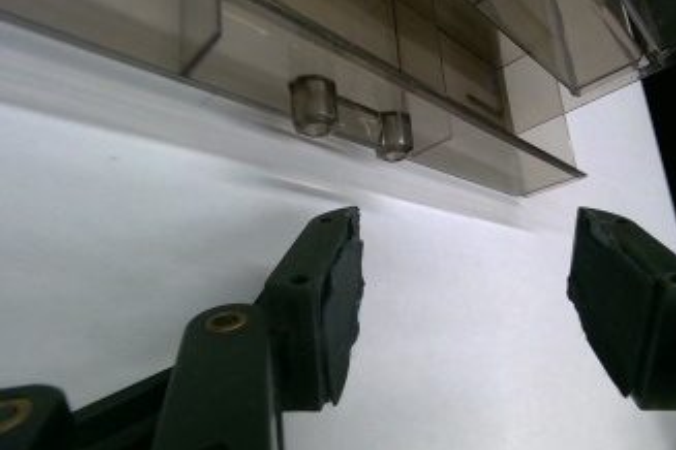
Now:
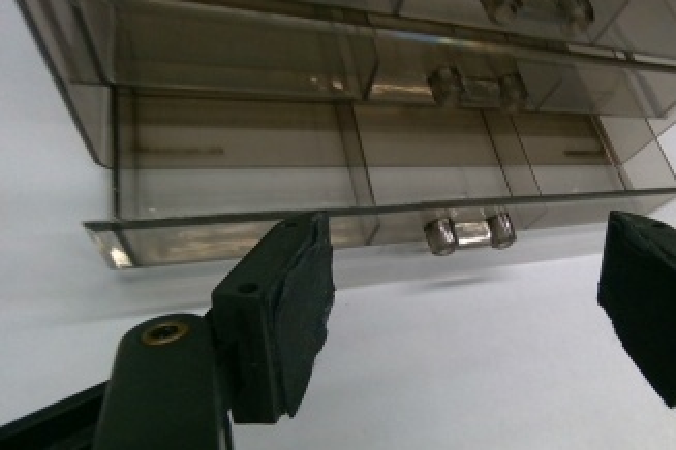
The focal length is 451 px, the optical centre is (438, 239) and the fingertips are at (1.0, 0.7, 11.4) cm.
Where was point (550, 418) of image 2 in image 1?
[393, 404]
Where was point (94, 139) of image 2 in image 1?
out of view
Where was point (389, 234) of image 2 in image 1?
[225, 79]
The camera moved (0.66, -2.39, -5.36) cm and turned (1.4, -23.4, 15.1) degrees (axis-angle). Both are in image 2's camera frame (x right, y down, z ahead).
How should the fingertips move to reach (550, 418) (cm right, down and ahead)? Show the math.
Match in image 1: (393, 404)
Lens distortion: small
Corrected for the turn = (393, 404) rotated by (-1.4, 23.4, -15.1) degrees = (631, 409)
Disparity in x = 631 − 550 = 81 px
Pixels from centre = 631 − 438 = 193 px
Depth = (focal length × move right − pixels from centre × move ahead) ÷ disparity = (451 × 0.66 − 193 × (-5.36)) ÷ 81 = (297.66 − (-1034.48)) ÷ 81 = 1332.14 ÷ 81 = 16.4 cm
Right of the camera = (x − centre x) × depth ÷ focal length = (550 − 438) × 16.4 ÷ 451 = 4.1 cm
Down from the camera = (y − centre y) × depth ÷ focal length = (418 − 239) × 16.4 ÷ 451 = 6.5 cm
From the fingertips = (right, down, depth) − fingertips = (4.1, 6.5, 16.4) − (1.0, 0.7, 11.4) = (3.1, 5.8, 5.0) cm
Would closing now pinch that exact spot? no
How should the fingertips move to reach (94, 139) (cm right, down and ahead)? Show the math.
Match in image 1: out of view, so can't triangulate
Estimated depth ≈ 13.2 cm
Right of the camera ≈ -10.2 cm
Down from the camera ≈ -3.0 cm
From the fingertips = (right, down, depth) − fingertips = (-10.2, -3.0, 13.2) − (1.0, 0.7, 11.4) = (-11.2, -3.7, 1.8) cm
Would closing now pinch that exact spot? no
